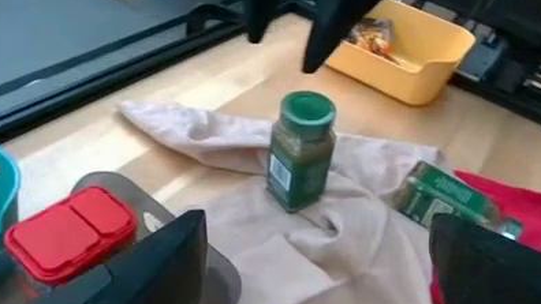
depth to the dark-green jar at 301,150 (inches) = 14.1
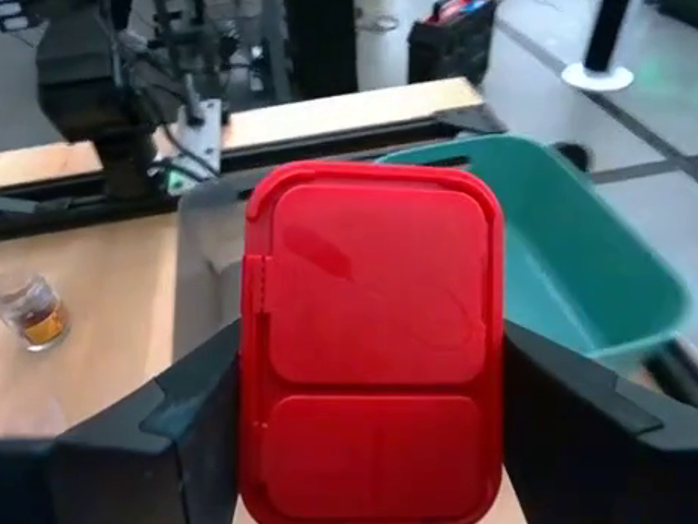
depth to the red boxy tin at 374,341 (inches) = 3.5
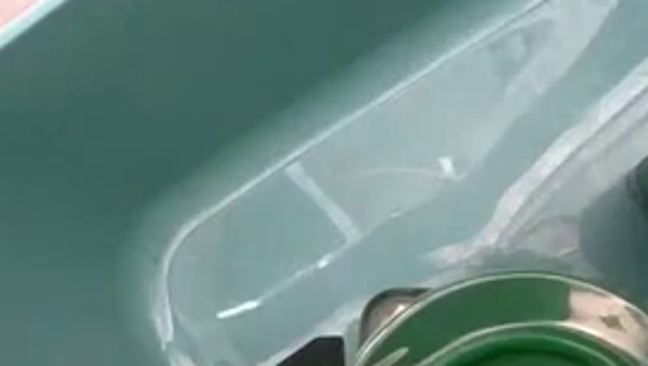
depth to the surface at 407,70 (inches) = 7.8
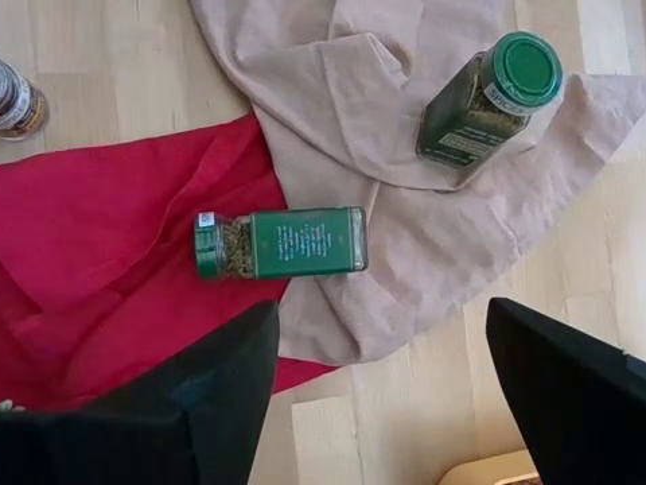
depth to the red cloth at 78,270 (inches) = 10.6
